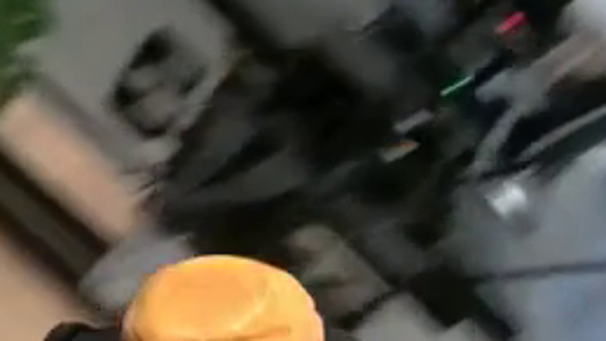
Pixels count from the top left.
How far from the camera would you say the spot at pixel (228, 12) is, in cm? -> The depth is 99.0 cm.
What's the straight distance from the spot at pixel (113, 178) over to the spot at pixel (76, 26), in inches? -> About 93.2 in, straight-line.
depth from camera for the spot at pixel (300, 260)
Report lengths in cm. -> Estimated at 37.4 cm.
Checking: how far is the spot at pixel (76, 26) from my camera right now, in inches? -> The camera is 114.8 in from the spot at pixel (76, 26).
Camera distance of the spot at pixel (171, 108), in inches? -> It's about 15.6 in away.
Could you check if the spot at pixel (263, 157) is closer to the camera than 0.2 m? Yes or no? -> no
